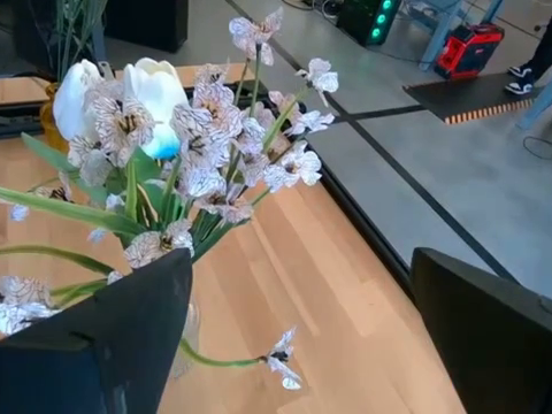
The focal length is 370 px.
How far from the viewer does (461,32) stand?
292.2cm

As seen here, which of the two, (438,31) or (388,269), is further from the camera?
(438,31)

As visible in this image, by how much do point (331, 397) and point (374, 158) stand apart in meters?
1.873

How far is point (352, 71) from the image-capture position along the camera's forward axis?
2.867 meters

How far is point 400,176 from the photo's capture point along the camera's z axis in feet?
6.850

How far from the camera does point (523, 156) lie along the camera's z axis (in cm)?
246.9

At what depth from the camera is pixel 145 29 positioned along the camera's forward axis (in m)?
2.442

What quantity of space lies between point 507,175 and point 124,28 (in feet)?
8.601

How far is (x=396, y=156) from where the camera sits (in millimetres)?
2210

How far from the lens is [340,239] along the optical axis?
58.9cm

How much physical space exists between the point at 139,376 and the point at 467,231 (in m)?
2.057

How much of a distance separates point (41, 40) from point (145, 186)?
46.7 cm

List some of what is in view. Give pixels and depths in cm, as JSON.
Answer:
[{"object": "white rosebud", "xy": [153, 97], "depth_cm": 17.3}]

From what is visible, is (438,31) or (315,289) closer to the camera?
(315,289)

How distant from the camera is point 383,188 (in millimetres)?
1990

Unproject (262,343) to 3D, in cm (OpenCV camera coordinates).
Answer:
(-1.6, 16.4, 45.2)

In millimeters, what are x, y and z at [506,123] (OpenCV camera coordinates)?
(1669, -604, 2736)

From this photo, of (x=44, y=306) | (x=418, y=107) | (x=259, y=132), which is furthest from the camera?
(x=418, y=107)
